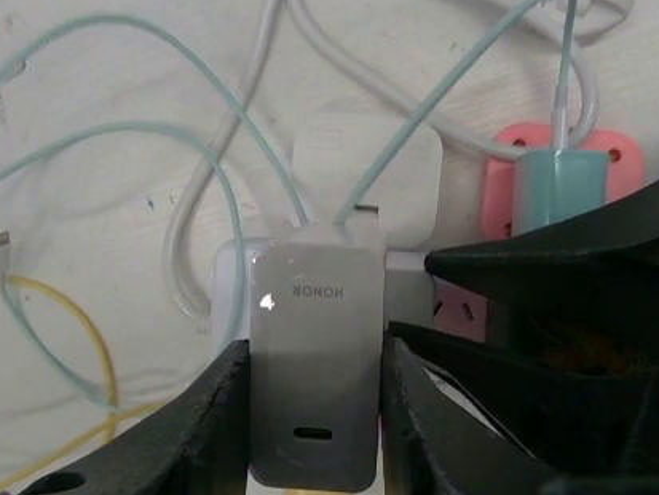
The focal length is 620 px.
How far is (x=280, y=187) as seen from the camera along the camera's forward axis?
0.968 ft

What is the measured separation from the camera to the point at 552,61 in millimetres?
279

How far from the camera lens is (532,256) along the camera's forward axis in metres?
0.165

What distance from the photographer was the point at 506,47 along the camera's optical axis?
0.921ft

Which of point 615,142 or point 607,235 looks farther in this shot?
point 615,142

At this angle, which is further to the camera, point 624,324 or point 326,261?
point 624,324

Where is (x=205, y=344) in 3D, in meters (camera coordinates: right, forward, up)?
(-0.060, 0.303, -0.046)

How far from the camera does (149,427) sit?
9.4 centimetres

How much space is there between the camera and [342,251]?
131 millimetres

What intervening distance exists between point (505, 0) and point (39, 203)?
0.790ft

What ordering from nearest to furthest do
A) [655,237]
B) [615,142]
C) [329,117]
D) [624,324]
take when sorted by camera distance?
[655,237], [624,324], [615,142], [329,117]

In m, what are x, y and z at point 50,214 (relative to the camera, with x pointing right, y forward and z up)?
(-0.135, 0.306, 0.016)

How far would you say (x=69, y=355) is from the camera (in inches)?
12.20

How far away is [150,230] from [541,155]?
18.3 cm

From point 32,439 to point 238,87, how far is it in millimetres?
202

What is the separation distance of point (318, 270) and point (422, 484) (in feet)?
0.191

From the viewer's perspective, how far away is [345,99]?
0.948 feet

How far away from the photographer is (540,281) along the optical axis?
0.172 metres

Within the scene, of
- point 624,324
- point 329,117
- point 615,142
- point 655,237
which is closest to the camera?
point 655,237

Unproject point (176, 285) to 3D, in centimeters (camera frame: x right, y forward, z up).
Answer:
(-7.3, 30.1, -1.8)

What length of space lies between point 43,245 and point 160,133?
0.080 meters

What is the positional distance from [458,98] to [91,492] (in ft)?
0.824

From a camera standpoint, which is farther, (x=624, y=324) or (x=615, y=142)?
(x=615, y=142)
